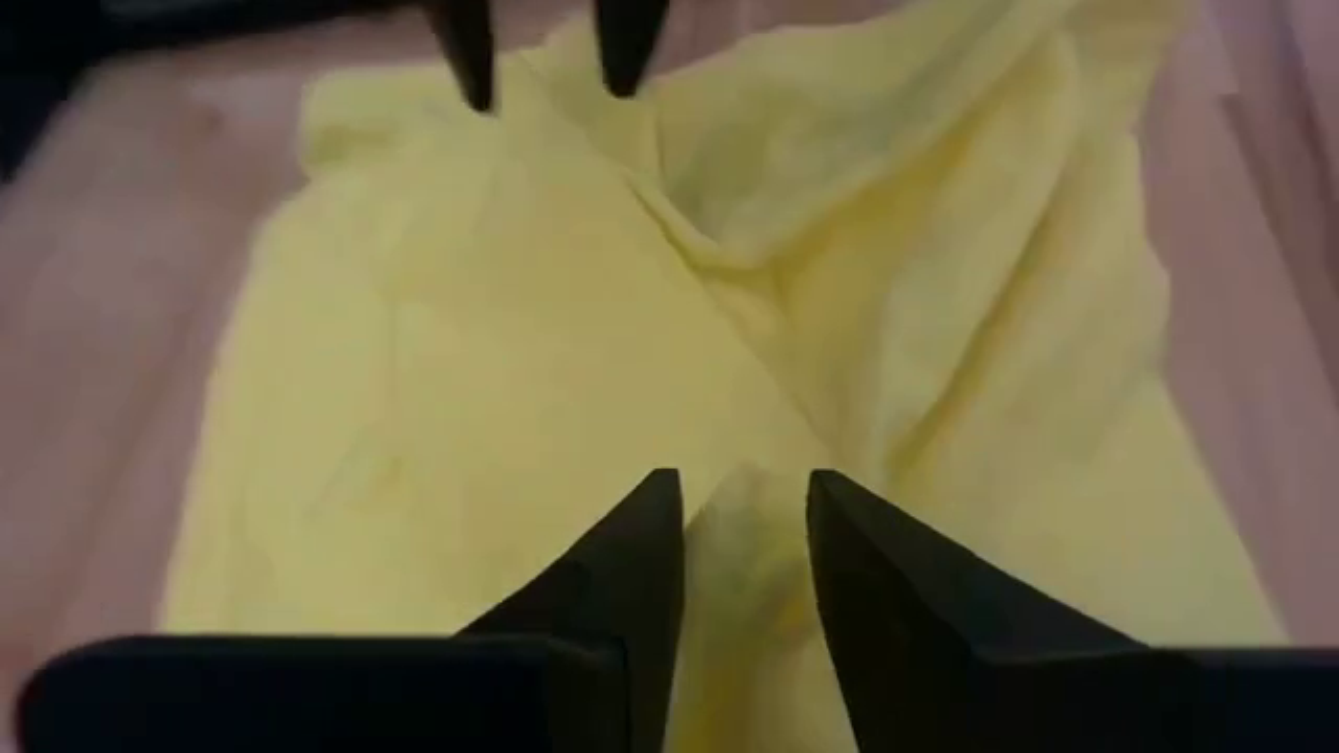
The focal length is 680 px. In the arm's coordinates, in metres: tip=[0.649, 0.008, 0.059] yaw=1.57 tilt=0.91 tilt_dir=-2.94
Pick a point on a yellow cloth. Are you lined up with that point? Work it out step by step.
Yellow cloth: at (731, 486)
Going straight down, the gripper lands at: (777, 573)
Error right in the image ≈ -0.010 m
Error up in the image ≈ 0.021 m
Image right, in the arm's axes = (cos(yaw), sin(yaw)) = (cos(1.57), sin(1.57)) = (0.001, 1.000)
Image up, in the arm's axes = (-sin(yaw), cos(yaw)) = (-1.000, 0.001)
Move = error right × image right + error up × image up = -0.010 × (0.001, 1.000) + 0.021 × (-1.000, 0.001) = (-0.021, -0.010) m
New position = tip + move = (0.649, 0.008) + (-0.021, -0.010) = (0.628, -0.002) m
Length of the move = √((-0.021)² + (-0.010)²) = 0.023 m
Lined up (within 0.02 m)? 0.023 ≥ 0.02, so no
